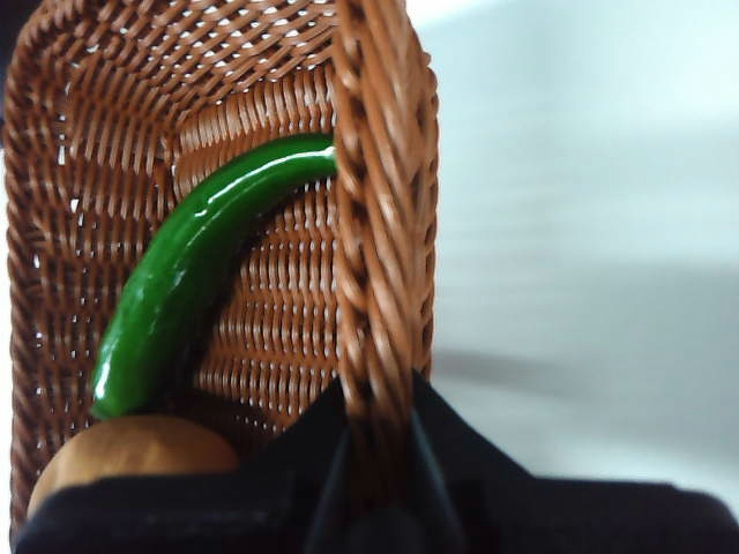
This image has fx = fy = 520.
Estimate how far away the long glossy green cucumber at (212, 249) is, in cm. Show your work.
Actual size ~ 12.6 cm
Opposite edges: (96, 418), (291, 136)
Size in pixels = sqrt((291 - 96)**2 + (418 - 136)**2) = 343 px
Depth = focal length * actual size / size in pixels = 520 * 12.6 / 343 = 19.1 cm
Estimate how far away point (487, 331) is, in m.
0.228
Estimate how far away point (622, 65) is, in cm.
22.1
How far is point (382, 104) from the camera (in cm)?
10.4
